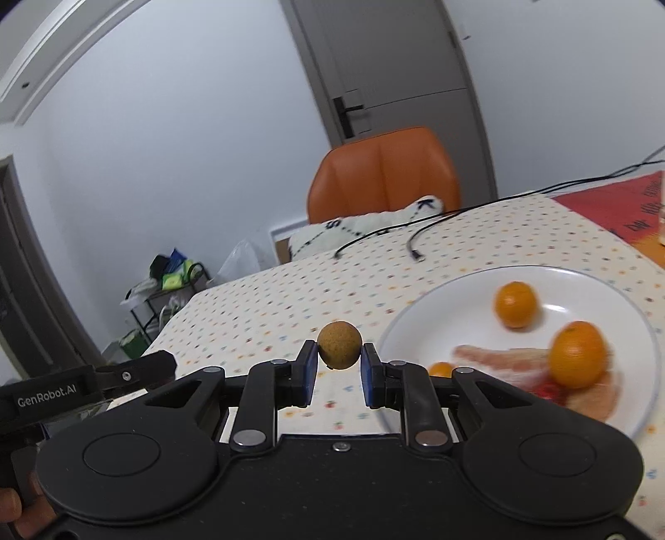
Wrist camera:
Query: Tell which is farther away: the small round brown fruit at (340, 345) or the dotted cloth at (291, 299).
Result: the dotted cloth
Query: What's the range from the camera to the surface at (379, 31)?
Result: around 1.279 m
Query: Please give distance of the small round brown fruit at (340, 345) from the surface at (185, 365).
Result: around 0.312 m
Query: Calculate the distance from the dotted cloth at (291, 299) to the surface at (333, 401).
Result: around 0.211 m
